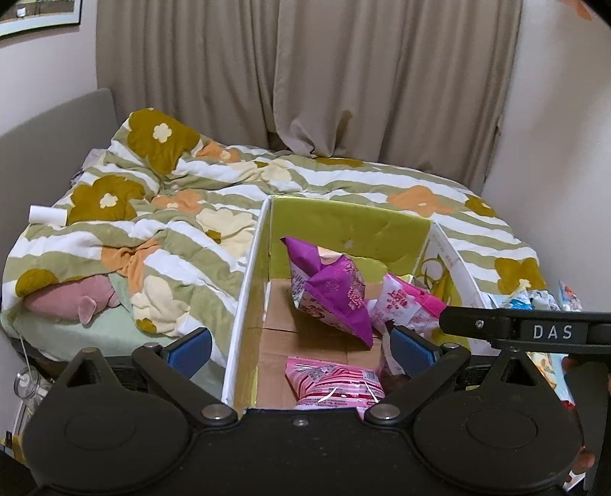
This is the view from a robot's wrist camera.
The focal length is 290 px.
[request] Camera-wise, point <289, 285> or point <87, 238>, which is closer?
[reply] Point <289, 285>.
[request] Camera-wise, point <371, 194> or point <307, 128>, which is closer?
[reply] Point <371, 194>.
[request] Camera-wise, point <76, 191> or point <413, 73>, which is closer?
[reply] Point <76, 191>.
[request] Can you tell how far point <98, 137> is from the camera? (Unit: mm)
[reply] 975 mm.
[request] If I drew a straight line from point <307, 128> to point <87, 238>, how long would it be? (Unit: mm)
[reply] 1064 mm.
[request] what is distance between point <76, 191> and point <289, 285>
(Unit: mm)
[reply] 831 mm.
